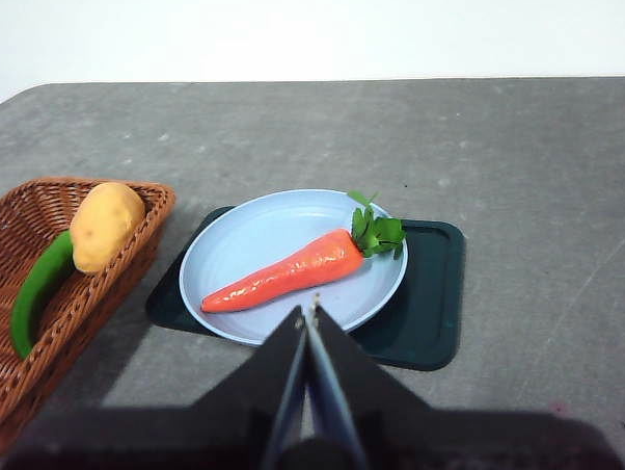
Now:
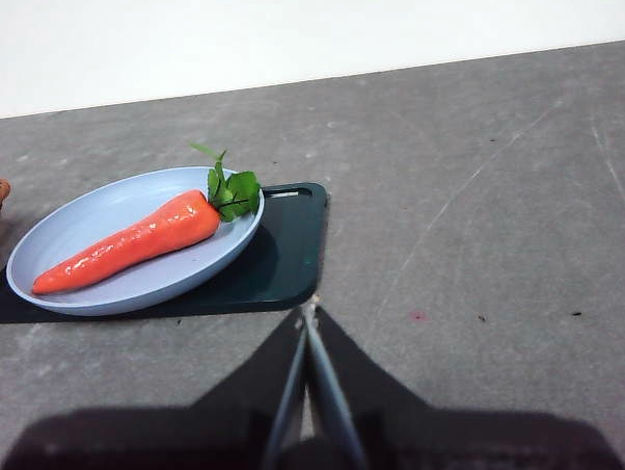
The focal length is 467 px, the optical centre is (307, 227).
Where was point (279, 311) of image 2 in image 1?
[419, 371]
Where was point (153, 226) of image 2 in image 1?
[305, 264]
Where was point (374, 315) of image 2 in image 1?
[514, 397]
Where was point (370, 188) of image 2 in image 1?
[508, 239]
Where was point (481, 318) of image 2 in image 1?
[623, 425]
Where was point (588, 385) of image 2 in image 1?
out of view
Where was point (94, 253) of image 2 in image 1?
[255, 283]
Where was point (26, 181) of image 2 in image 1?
[170, 167]
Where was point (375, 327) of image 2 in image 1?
hidden
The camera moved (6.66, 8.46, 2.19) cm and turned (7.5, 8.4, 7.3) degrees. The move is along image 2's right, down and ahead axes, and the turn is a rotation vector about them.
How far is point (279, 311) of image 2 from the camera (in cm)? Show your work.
In image 1: (419, 371)
Lens distortion: small
Without the rotation = (419, 371) rotated by (-7.5, -8.4, -7.3) degrees = (374, 424)
Shift in y = 424 − 311 = 113 px
Pixels from centre = 424 − 227 = 197 px
Depth = (focal length × move down − pixels from centre × move ahead) / shift = (467 × 8.46 − 197 × 2.19) / 113 = (3950.82 − 431.43) / 113 = 3519.39 / 113 = 31.1 cm
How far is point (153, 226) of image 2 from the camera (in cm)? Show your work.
In image 1: (305, 264)
Lens distortion: small
Without the rotation = (305, 264) rotated by (-7.5, -8.4, -7.3) degrees = (244, 332)
Shift in y = 332 − 226 = 106 px
Pixels from centre = 332 − 227 = 105 px
Depth = (focal length × move down − pixels from centre × move ahead) / shift = (467 × 8.46 − 105 × 2.19) / 106 = (3950.82 − 229.95) / 106 = 3720.87 / 106 = 35.1 cm
